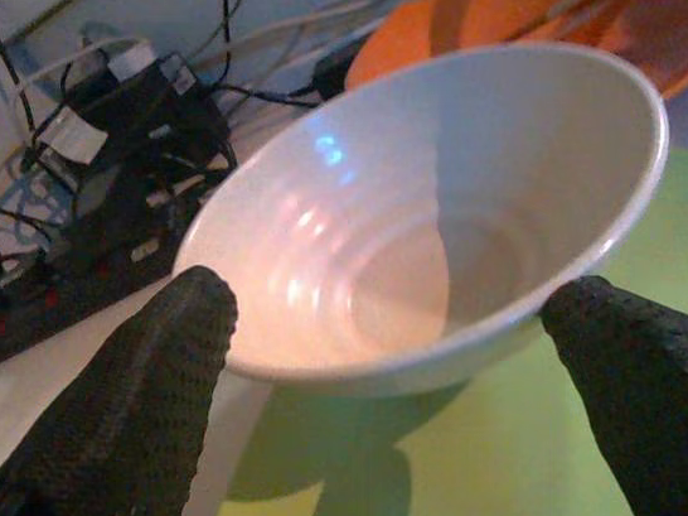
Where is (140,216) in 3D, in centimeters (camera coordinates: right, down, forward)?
(-16.0, -3.2, 39.8)

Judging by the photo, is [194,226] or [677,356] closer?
[677,356]

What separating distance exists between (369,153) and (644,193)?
0.126 metres

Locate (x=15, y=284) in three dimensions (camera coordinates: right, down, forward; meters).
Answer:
(-0.274, 0.022, 0.421)

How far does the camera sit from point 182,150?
0.525 metres

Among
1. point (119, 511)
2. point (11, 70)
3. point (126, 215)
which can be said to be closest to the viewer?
point (119, 511)

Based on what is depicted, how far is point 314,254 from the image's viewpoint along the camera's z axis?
0.213m

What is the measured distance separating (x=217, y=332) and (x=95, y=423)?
0.035m

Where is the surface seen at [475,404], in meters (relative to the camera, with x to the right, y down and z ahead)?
(0.044, 0.049, 0.169)

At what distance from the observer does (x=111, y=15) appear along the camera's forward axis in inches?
22.68

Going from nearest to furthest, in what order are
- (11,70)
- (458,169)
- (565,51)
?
(565,51)
(458,169)
(11,70)

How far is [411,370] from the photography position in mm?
108

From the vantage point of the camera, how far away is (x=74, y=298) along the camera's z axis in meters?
0.406

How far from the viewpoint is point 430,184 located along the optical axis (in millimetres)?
215

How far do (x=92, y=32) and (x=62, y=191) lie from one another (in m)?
0.193

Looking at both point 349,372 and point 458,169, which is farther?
point 458,169

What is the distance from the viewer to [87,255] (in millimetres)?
386

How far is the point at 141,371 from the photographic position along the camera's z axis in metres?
0.068

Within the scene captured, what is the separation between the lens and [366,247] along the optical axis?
0.219 m

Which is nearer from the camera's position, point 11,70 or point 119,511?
point 119,511

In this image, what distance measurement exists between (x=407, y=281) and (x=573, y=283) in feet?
0.365

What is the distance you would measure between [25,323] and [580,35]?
1.475ft

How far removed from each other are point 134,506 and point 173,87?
54.0cm
